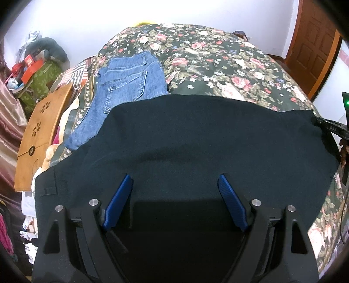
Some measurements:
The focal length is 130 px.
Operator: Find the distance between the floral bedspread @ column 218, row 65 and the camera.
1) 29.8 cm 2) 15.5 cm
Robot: 1) 29.8 cm
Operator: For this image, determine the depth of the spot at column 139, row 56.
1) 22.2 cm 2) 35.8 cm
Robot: 2) 35.8 cm
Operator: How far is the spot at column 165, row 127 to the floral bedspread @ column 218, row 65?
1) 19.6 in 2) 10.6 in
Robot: 2) 10.6 in
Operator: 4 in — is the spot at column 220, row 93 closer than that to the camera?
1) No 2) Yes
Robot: 1) No
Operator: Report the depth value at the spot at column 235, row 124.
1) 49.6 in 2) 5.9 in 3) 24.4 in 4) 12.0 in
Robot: 2) 5.9 in
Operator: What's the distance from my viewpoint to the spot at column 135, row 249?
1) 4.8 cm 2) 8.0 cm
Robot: 2) 8.0 cm
